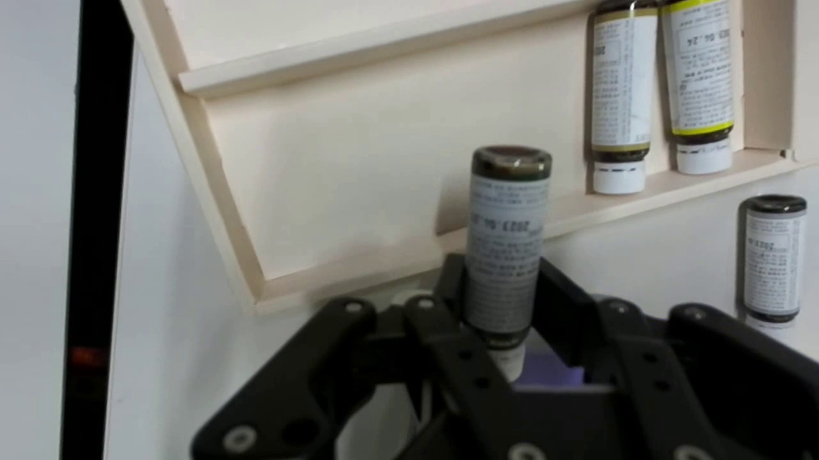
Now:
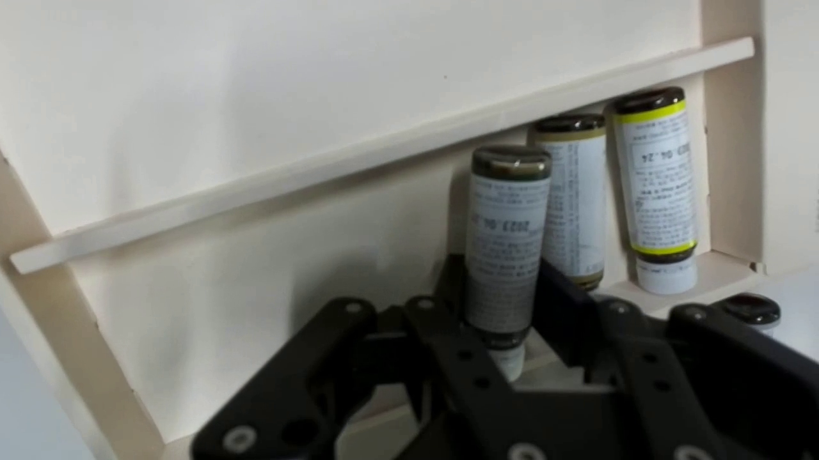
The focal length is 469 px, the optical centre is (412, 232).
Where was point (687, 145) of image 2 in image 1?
[727, 31]
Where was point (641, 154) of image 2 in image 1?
[686, 38]
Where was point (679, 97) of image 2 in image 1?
out of view
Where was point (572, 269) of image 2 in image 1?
[623, 137]
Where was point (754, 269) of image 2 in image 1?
[783, 156]
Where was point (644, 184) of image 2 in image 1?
[688, 67]
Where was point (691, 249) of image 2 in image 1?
[728, 130]
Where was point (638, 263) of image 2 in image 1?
[679, 149]
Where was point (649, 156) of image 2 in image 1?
[693, 39]
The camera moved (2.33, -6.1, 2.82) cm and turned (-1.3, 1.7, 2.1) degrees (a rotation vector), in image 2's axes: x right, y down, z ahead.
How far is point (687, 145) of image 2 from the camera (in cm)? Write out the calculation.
Same point in image 1: (727, 31)
Lens distortion: small
Without the rotation = (727, 31) rotated by (1.3, -1.7, -2.1) degrees = (703, 11)
Parallax in y = 11 - 145 = -134 px
Pixels from centre = 11 - 232 = -221 px
Depth = (focal length · move down - pixels from centre · move ahead) / parallax = (469 · (-6.1) - (-221) · 2.82) / (-134) = (-2860.9 - (-623.22)) / (-134) = -2237.68 / (-134) = 16.7 cm
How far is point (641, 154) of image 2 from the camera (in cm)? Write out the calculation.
Same point in image 1: (686, 38)
Lens distortion: small
Without the rotation = (686, 38) rotated by (1.3, -1.7, -2.1) degrees = (663, 19)
Parallax in y = 19 - 154 = -135 px
Pixels from centre = 19 - 232 = -213 px
Depth = (focal length · move down - pixels from centre · move ahead) / parallax = (469 · (-6.1) - (-213) · 2.82) / (-135) = (-2860.9 - (-600.66)) / (-135) = -2260.24 / (-135) = 16.7 cm
